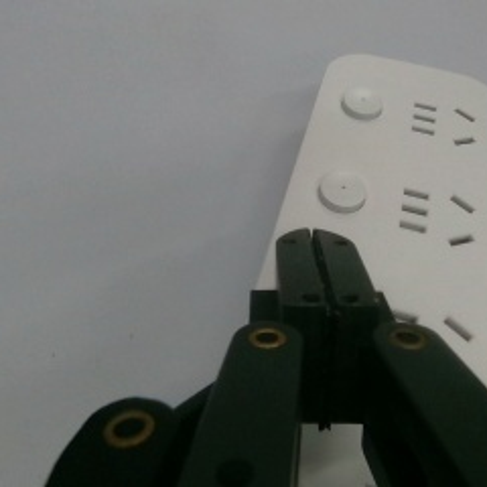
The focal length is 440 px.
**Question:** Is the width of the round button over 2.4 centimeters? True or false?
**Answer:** false

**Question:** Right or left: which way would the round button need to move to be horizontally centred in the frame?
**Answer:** left

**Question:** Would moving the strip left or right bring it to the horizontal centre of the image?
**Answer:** left

